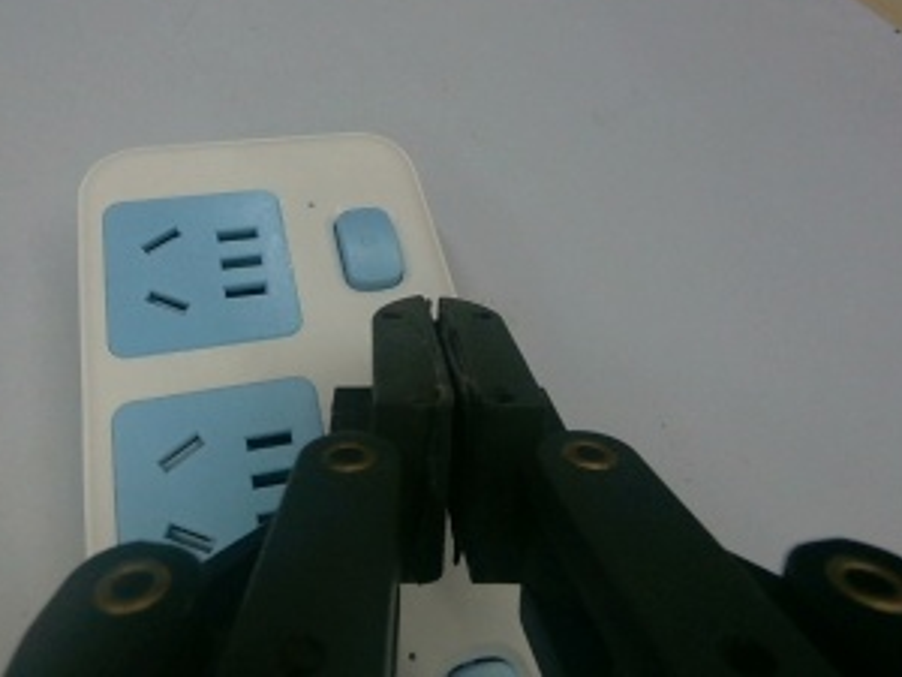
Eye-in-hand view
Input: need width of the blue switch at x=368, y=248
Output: 12 mm.
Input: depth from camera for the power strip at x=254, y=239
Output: 127 mm.
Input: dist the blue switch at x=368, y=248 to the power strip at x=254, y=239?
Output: 22 mm.
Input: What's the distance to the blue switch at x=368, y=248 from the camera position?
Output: 127 mm.
